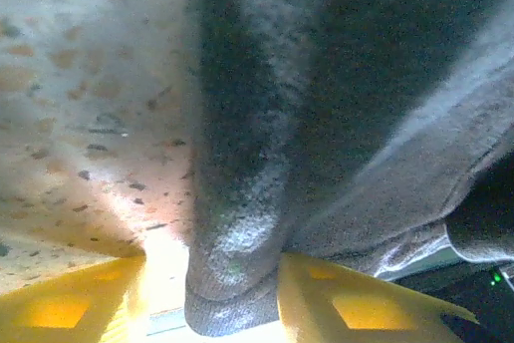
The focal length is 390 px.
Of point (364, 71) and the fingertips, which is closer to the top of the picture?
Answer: Point (364, 71) is closer to the top edge than the fingertips.
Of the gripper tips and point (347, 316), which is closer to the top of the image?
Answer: The gripper tips are closer to the top edge than point (347, 316).
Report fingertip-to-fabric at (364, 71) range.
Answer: Close to 0.062 m.
